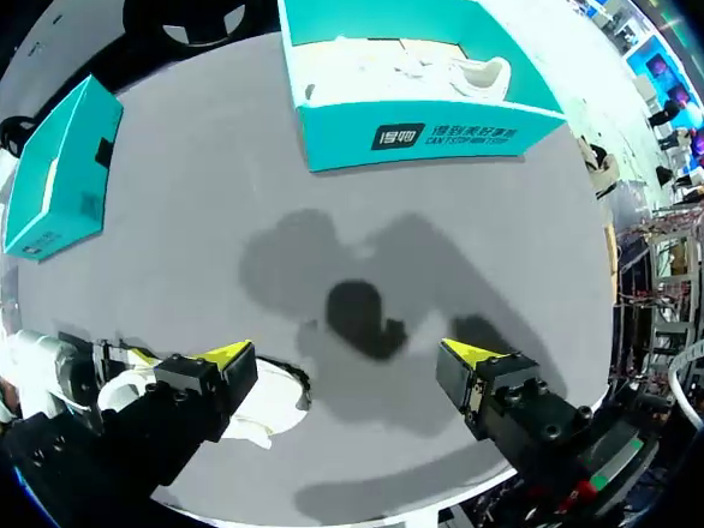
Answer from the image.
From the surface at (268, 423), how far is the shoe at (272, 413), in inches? 0.6 inches
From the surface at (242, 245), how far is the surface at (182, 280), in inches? 4.2 inches
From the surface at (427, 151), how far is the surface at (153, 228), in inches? 16.4 inches
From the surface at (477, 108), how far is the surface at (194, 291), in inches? 16.3 inches
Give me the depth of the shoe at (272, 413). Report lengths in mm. 242 millimetres
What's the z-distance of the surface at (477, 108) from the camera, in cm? 21.2 centimetres
